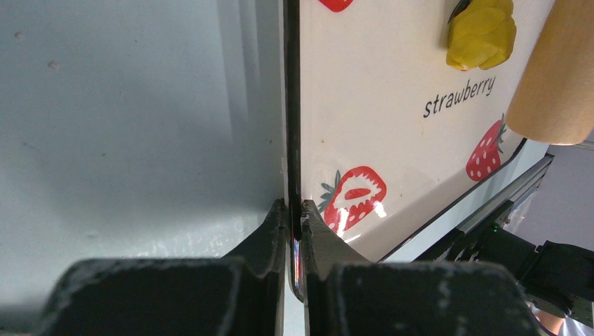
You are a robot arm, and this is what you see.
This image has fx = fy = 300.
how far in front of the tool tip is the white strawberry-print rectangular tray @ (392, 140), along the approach Measured along the approach axis, the fingertips are short of the white strawberry-print rectangular tray @ (392, 140) by 53 mm.
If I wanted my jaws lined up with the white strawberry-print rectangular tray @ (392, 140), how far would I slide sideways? Taken left-right from the claw, the white strawberry-print rectangular tray @ (392, 140) is located 60 mm right.
